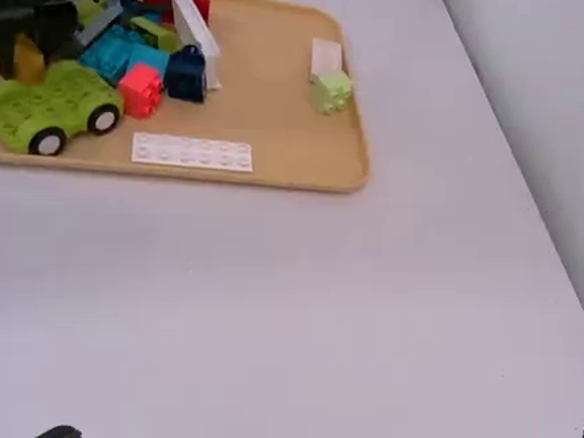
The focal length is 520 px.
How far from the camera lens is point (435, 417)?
353 millimetres

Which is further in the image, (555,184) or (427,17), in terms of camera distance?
(427,17)

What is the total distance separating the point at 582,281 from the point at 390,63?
31.8 cm

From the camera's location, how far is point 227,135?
47.4 cm

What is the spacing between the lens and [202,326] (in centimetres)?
36.1

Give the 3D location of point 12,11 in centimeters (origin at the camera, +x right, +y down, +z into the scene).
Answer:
(-19.4, -14.4, 38.6)

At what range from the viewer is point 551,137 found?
1.766 feet

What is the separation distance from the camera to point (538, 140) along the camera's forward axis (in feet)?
1.831

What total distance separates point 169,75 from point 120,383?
267mm

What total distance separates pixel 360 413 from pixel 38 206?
277 millimetres

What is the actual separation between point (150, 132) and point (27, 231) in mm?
131

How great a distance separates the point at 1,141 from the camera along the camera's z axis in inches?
16.35

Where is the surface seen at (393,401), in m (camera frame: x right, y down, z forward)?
(0.072, 0.130, 0.355)

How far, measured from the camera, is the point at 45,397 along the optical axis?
0.313m

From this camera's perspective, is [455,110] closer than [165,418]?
No

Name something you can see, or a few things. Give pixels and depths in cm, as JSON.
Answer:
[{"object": "long white block", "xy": [191, 153], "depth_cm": 43.9}, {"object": "green car", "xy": [50, 104], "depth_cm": 41.8}, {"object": "dark blue block", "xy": [186, 73], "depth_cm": 46.5}, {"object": "light green block", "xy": [332, 91], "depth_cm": 50.4}]

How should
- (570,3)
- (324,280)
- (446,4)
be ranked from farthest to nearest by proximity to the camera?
(446,4)
(570,3)
(324,280)

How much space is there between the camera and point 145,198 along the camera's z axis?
41.8 centimetres
